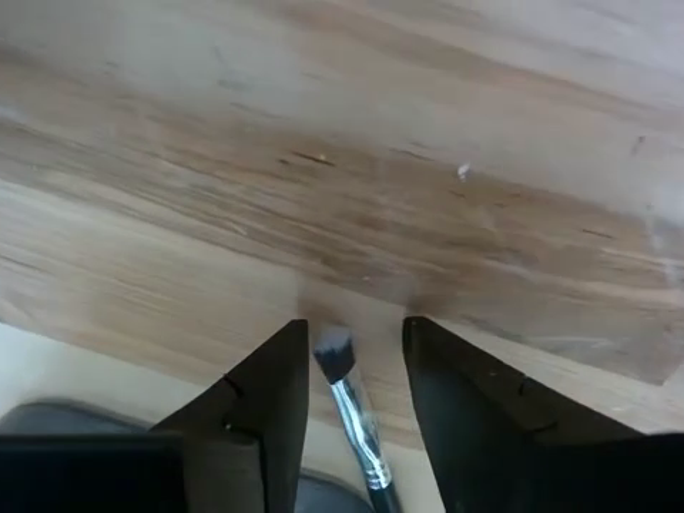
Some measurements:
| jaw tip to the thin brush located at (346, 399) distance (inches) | 0.6 |
